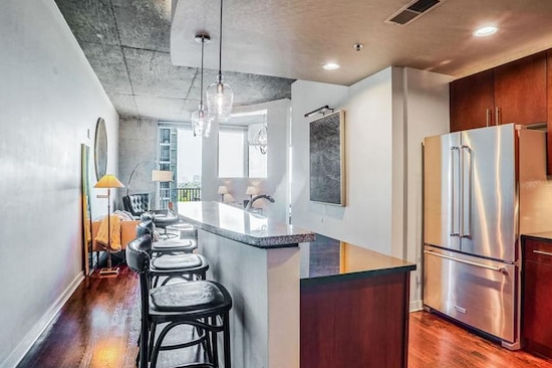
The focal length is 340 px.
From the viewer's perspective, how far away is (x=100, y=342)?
2.76 m

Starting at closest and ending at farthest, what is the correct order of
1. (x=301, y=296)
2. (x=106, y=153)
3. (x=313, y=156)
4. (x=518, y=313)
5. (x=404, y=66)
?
(x=301, y=296) < (x=518, y=313) < (x=404, y=66) < (x=313, y=156) < (x=106, y=153)

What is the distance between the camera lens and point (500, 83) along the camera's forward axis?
3.09 meters

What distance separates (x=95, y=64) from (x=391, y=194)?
175 inches

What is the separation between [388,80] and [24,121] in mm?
3208

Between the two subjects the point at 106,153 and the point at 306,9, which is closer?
the point at 306,9

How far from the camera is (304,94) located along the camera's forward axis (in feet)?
16.8

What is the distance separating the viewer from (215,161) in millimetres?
8270

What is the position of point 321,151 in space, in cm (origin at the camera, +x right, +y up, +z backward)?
(61, 44, -459)

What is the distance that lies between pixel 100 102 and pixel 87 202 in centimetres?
222

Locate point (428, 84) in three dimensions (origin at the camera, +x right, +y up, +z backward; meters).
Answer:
(1.60, 1.04, -3.56)

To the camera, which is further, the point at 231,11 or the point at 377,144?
the point at 377,144

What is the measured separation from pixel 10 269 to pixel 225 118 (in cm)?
197

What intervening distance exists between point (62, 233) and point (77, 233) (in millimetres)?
697

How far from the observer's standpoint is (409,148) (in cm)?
349

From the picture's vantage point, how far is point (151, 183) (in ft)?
30.7

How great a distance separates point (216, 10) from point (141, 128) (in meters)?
7.67

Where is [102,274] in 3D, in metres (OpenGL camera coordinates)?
(-2.33, -1.22, -4.66)

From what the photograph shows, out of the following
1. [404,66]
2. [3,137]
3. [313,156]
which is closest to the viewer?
[3,137]

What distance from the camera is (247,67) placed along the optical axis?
3.50 metres

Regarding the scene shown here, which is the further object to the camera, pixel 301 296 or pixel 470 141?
pixel 470 141

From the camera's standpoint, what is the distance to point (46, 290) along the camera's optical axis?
315 centimetres

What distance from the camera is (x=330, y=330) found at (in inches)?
61.6
